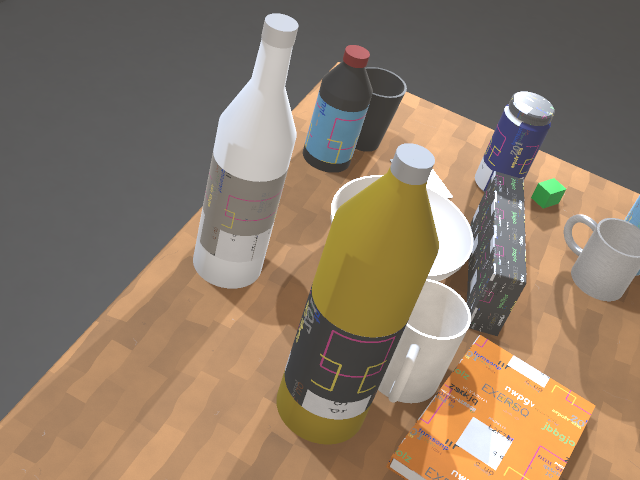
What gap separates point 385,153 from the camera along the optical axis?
1.201 meters

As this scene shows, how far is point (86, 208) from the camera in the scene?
7.719ft

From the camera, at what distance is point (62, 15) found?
9.859ft

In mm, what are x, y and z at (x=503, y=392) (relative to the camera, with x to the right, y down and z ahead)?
(187, 156, 908)

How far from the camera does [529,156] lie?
1.134m

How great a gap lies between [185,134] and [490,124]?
1100 millimetres

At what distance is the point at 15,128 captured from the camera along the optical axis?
2.523m

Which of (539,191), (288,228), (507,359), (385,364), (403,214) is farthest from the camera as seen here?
(539,191)

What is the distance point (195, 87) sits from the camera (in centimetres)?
287.5

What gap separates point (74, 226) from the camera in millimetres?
2294

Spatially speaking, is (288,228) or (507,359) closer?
(507,359)

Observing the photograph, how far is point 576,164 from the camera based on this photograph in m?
3.063

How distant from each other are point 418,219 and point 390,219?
0.073 ft

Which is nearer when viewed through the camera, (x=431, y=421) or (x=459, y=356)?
(x=431, y=421)

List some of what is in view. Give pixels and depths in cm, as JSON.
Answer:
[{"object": "mug", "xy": [425, 350], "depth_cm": 83.9}, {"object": "book", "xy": [493, 423], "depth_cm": 87.5}]

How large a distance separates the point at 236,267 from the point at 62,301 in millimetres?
1289

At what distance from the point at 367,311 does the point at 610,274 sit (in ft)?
1.501

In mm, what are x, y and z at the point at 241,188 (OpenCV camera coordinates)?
(-76, -50, 860)
